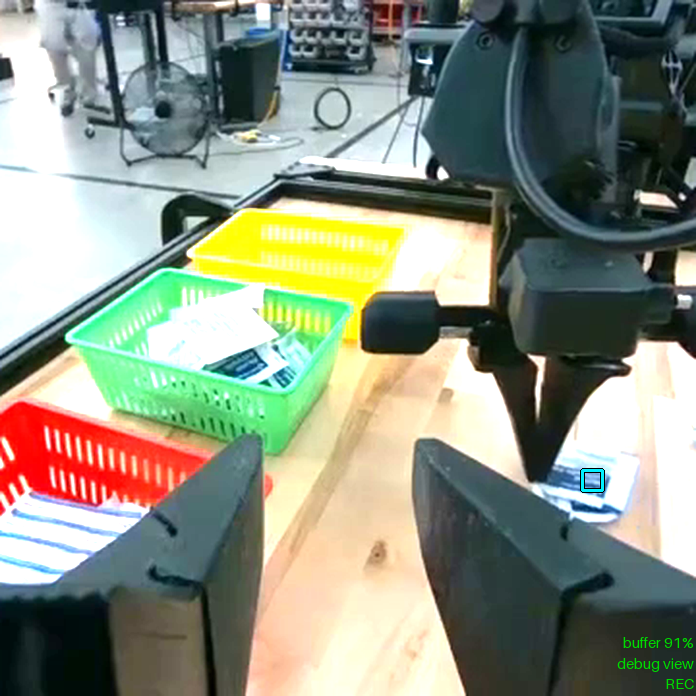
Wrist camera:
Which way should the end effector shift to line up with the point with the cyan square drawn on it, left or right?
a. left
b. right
b. right
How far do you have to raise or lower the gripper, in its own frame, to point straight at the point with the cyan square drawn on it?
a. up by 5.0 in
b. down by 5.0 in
b. down by 5.0 in
